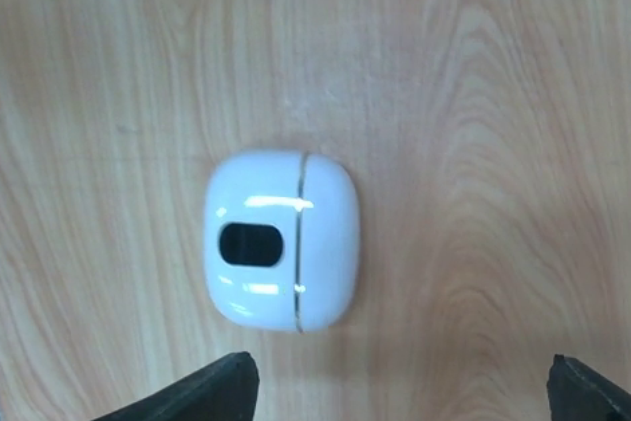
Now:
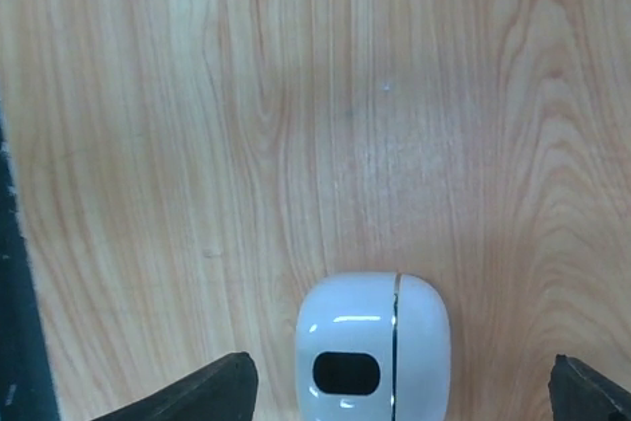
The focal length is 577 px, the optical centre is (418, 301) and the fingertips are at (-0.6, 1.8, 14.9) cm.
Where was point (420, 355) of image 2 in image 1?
[326, 234]
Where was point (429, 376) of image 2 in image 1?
[335, 253]
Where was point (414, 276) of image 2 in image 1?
[325, 158]
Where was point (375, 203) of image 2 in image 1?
[292, 83]
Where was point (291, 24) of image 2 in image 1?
out of view
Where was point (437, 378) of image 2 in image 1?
[343, 256]
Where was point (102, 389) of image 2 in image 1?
[14, 264]
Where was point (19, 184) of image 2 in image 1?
out of view
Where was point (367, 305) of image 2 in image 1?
[275, 183]
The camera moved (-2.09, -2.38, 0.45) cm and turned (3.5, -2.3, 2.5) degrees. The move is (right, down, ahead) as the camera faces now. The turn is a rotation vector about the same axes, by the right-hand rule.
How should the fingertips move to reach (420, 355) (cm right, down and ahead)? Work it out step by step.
Match in image 1: (326, 234)
Lens distortion: small
Without the rotation = (326, 234) rotated by (-3.5, 2.3, -2.5) degrees = (348, 273)
Parallax in y = 273 - 355 = -82 px
Pixels from centre = 273 - 301 = -28 px
Depth = (focal length × move down - pixels from centre × move ahead) / parallax = (577 × (-2.38) - (-28) × 0.45) / (-82) = (-1373.26 - (-12.6)) / (-82) = -1360.66 / (-82) = 16.6 cm
Right of the camera = (x - centre x) × depth / focal length = (420 - 418) × 16.6 / 577 = 0.1 cm
Down from the camera = (y - centre y) × depth / focal length = (355 - 301) × 16.6 / 577 = 1.6 cm
Offset = (right, down, depth) - fingertips = (0.1, 1.6, 16.6) - (-0.6, 1.8, 14.9) = (0.7, -0.2, 1.7) cm
If I closed now, would that point be between the fingertips? maybe
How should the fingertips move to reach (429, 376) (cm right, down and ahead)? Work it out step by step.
Match in image 1: (335, 253)
Lens distortion: small
Without the rotation = (335, 253) rotated by (-3.5, 2.3, -2.5) degrees = (358, 292)
Parallax in y = 292 - 376 = -84 px
Pixels from centre = 292 - 301 = -9 px
Depth = (focal length × move down - pixels from centre × move ahead) / parallax = (577 × (-2.38) - (-9) × 0.45) / (-84) = (-1373.26 - (-4.05)) / (-84) = -1369.21 / (-84) = 16.3 cm
Right of the camera = (x - centre x) × depth / focal length = (429 - 418) × 16.3 / 577 = 0.3 cm
Down from the camera = (y - centre y) × depth / focal length = (376 - 301) × 16.3 / 577 = 2.1 cm
Offset = (right, down, depth) - fingertips = (0.3, 2.1, 16.3) - (-0.6, 1.8, 14.9) = (0.9, 0.3, 1.4) cm
If I closed now, would that point be between the fingertips? maybe
